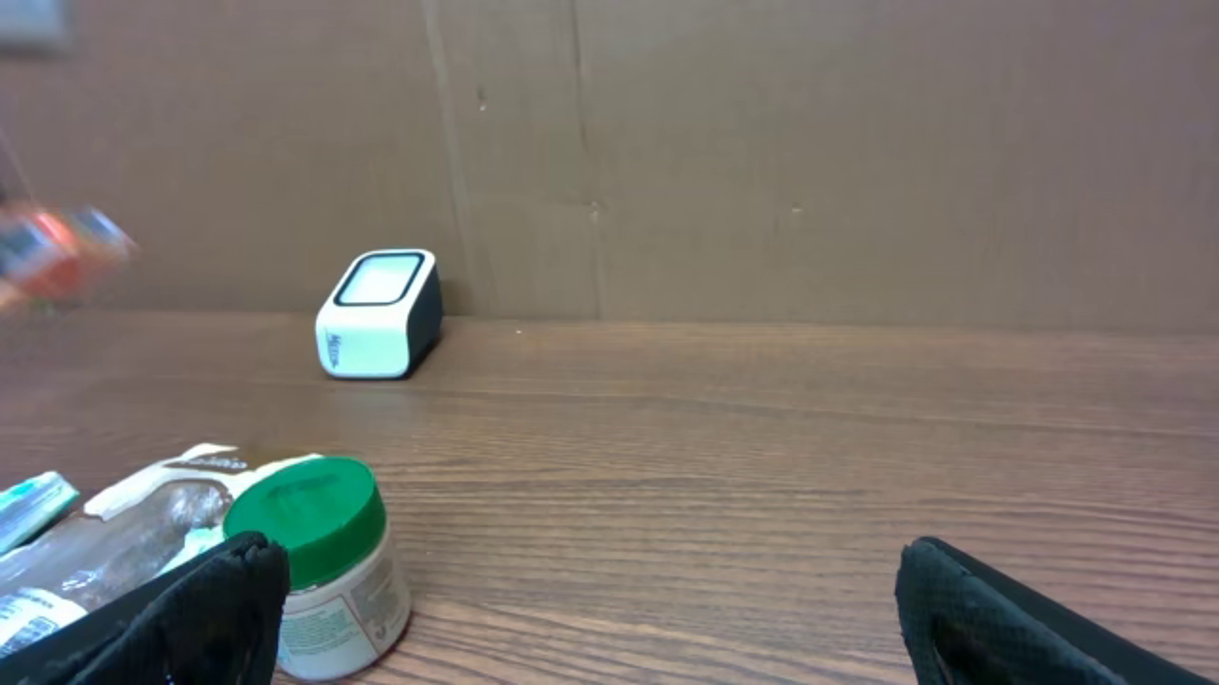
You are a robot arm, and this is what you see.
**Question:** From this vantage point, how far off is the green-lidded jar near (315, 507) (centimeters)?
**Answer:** 27.5 centimeters.

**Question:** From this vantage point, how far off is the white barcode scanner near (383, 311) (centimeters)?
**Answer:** 55.2 centimeters.

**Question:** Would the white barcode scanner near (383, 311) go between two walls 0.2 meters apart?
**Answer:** Yes.

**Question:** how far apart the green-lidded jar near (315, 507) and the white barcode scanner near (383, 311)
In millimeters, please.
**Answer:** 303 millimeters.

